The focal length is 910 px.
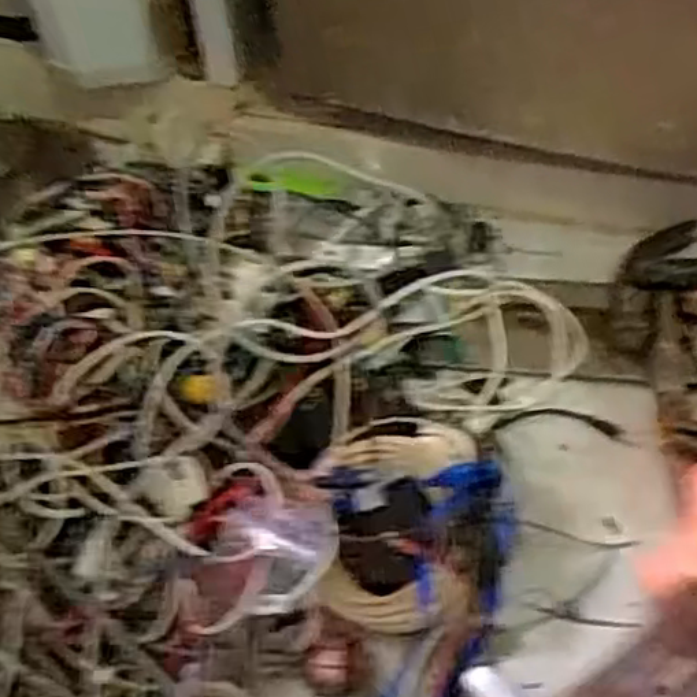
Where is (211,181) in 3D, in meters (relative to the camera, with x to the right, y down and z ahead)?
(-0.113, -0.140, 0.765)

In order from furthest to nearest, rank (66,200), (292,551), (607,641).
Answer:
(66,200) → (607,641) → (292,551)

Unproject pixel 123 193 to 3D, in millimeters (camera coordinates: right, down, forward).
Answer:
(-189, -132, 782)

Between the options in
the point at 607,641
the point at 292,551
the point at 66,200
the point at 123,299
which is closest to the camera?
the point at 292,551

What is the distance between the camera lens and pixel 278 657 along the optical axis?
1.843ft

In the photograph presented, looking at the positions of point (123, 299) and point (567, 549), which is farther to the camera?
point (123, 299)

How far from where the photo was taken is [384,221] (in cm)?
72.7

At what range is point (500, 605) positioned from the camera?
577 millimetres

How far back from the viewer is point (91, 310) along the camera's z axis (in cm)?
66.6

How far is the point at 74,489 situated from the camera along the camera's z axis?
1.982 ft

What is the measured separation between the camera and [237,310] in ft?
2.258

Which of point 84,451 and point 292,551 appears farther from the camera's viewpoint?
point 84,451

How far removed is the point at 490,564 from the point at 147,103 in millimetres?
486

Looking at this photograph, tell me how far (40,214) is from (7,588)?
34.1cm

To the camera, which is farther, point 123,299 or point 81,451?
point 123,299

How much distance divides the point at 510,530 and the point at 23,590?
0.302 m

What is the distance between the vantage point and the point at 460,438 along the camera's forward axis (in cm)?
60.7

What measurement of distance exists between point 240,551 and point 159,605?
7.7 cm

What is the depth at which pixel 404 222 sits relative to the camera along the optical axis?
72.6 centimetres

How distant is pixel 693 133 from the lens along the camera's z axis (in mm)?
614

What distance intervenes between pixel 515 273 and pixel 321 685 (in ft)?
1.169

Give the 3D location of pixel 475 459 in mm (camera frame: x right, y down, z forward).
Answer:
(85, 73, 592)

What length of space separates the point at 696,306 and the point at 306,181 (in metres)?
0.322
